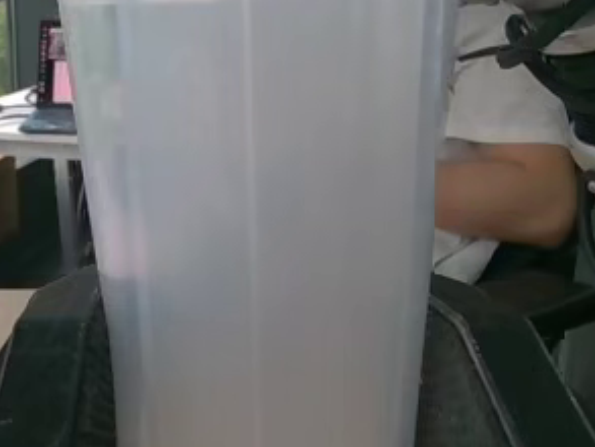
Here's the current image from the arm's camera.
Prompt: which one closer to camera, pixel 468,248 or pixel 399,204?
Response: Pixel 399,204

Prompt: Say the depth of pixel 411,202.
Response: About 72 mm

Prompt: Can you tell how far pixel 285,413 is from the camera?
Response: About 76 mm

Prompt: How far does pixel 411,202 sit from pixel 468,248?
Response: About 941 mm

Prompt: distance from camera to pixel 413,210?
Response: About 73 mm

